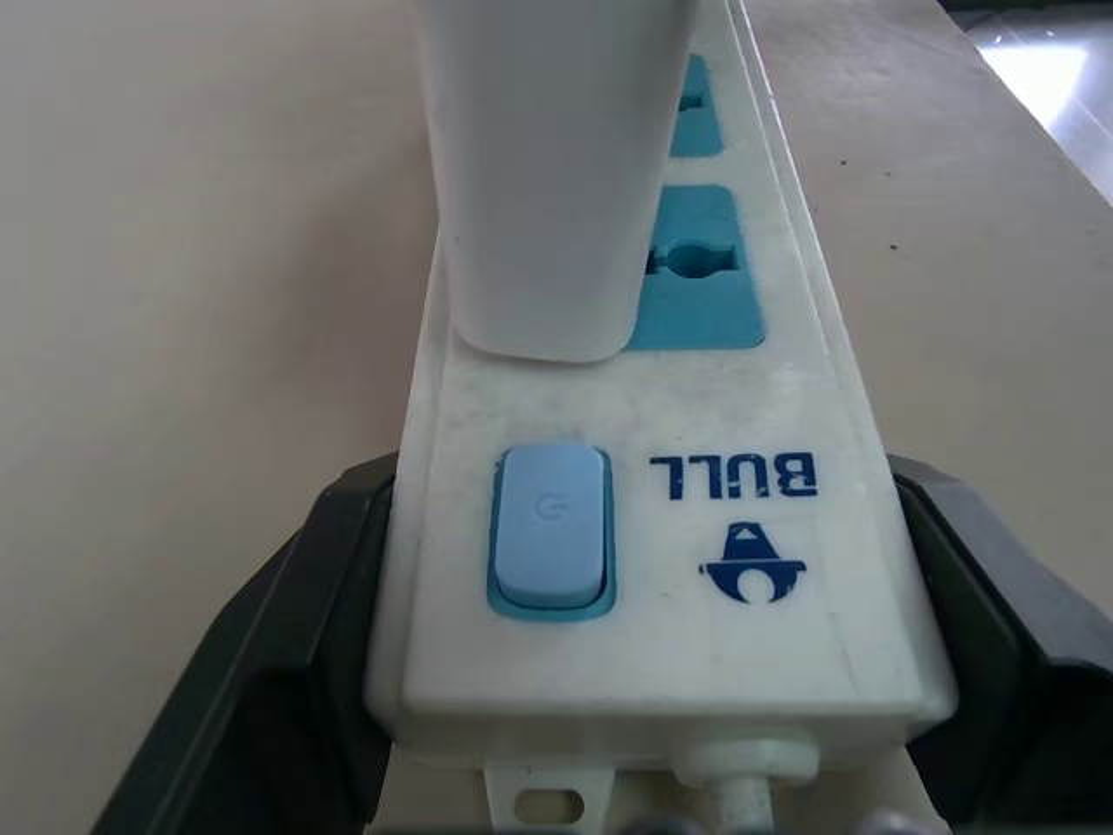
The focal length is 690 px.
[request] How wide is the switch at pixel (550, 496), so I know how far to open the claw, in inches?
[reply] The true width of the switch at pixel (550, 496) is 0.5 inches.
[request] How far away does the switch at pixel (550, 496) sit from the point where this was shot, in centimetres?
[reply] Along the camera's viewing axis, the switch at pixel (550, 496) is 7.4 centimetres out.
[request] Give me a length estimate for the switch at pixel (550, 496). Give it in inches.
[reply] Measured end to end, the switch at pixel (550, 496) is approximately 0.7 inches.
